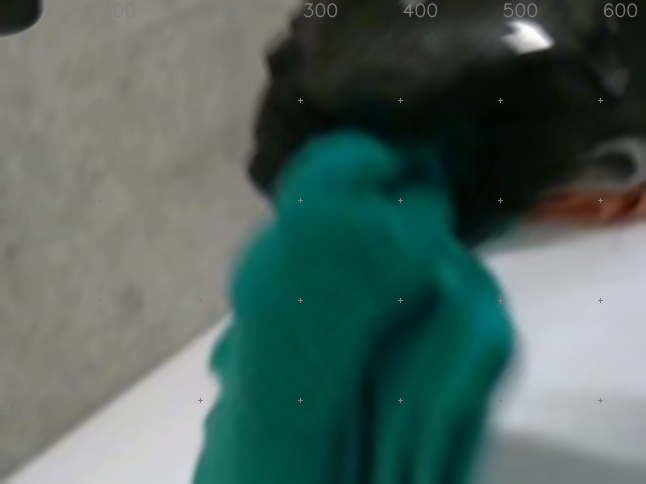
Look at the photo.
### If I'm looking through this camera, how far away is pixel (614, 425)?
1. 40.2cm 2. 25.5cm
1. 40.2cm

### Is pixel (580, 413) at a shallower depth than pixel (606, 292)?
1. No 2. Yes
2. Yes

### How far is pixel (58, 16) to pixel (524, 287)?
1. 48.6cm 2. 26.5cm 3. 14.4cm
1. 48.6cm

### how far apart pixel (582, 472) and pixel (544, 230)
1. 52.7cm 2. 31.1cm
2. 31.1cm

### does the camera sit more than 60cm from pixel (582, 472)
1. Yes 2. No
2. No

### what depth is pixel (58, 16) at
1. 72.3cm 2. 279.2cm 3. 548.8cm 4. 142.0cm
1. 72.3cm

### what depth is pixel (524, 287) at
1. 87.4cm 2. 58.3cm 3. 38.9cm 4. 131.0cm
2. 58.3cm

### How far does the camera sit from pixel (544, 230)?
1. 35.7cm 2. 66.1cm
2. 66.1cm

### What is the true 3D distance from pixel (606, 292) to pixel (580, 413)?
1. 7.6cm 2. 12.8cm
2. 12.8cm

